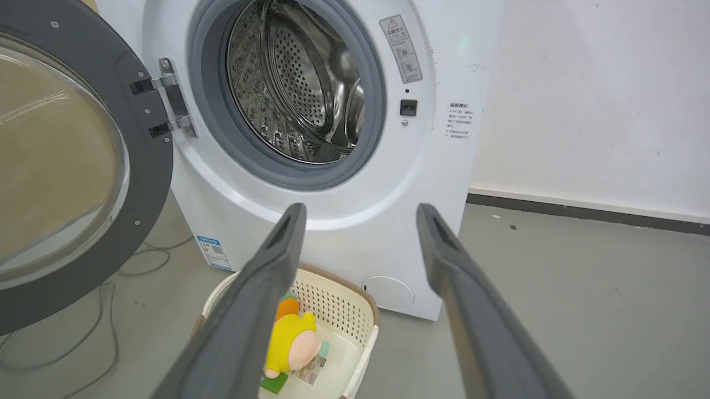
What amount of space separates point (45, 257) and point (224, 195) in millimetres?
280

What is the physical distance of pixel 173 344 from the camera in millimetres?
609

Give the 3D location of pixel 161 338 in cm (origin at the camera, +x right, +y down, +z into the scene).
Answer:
(-44.3, 32.0, 62.3)

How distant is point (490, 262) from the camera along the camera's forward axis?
77.2 cm

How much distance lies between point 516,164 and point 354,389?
779mm

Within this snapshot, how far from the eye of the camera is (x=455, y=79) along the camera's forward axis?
33.1 centimetres

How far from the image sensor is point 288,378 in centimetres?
52.9

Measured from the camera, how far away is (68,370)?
55.8cm

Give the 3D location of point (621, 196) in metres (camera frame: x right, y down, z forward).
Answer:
(0.809, -0.009, 0.810)

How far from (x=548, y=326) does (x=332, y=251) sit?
51.7cm

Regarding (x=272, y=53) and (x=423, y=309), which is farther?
(x=272, y=53)

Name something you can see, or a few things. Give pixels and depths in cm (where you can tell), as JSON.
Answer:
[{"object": "door", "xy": [61, 153], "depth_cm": 36.6}, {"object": "cable", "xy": [68, 356]}, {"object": "white wall", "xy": [605, 96], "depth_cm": 68.6}]

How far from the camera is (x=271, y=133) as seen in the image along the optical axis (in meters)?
0.749

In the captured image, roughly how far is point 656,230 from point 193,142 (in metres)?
1.325

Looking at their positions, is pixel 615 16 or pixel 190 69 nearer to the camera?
pixel 190 69

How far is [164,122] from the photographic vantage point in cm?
47.9

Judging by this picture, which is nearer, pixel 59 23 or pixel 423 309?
pixel 59 23

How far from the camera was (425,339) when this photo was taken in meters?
0.603
